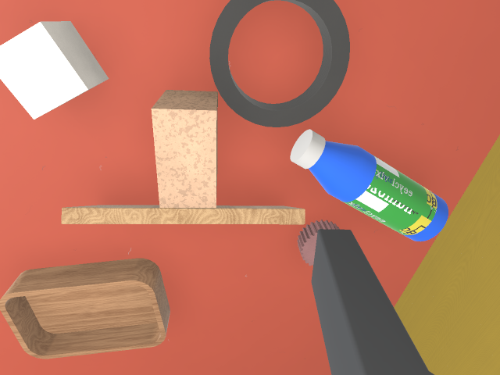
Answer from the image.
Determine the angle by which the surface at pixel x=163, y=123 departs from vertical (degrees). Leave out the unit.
90
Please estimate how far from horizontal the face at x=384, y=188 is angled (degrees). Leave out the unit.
21
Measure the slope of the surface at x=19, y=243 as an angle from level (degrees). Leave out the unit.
0
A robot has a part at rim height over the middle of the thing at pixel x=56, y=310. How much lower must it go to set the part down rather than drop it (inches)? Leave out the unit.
1
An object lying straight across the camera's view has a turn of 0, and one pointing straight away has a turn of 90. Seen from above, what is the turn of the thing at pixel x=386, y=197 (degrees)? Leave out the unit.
31
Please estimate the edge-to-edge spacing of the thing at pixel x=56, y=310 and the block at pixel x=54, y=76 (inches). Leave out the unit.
6
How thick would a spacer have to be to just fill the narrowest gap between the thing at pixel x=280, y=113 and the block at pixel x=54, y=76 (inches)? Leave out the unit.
3
